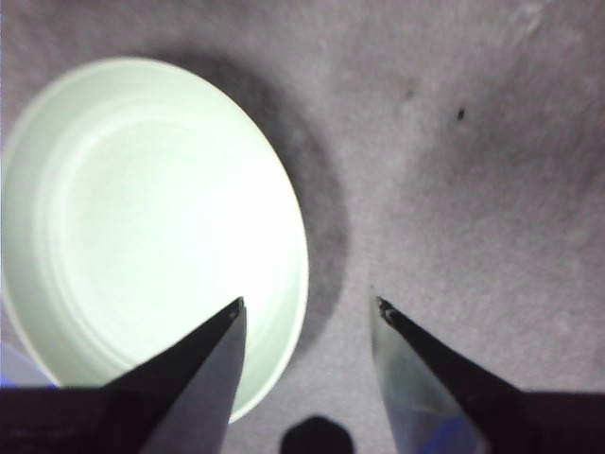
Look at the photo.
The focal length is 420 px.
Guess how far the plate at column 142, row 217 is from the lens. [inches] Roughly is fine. 10 inches
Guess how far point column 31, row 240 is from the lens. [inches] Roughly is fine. 11 inches
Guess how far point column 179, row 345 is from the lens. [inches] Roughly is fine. 4 inches
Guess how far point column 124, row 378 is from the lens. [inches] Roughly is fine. 3 inches
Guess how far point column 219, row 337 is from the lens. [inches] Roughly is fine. 4 inches
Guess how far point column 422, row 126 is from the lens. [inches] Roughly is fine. 8 inches
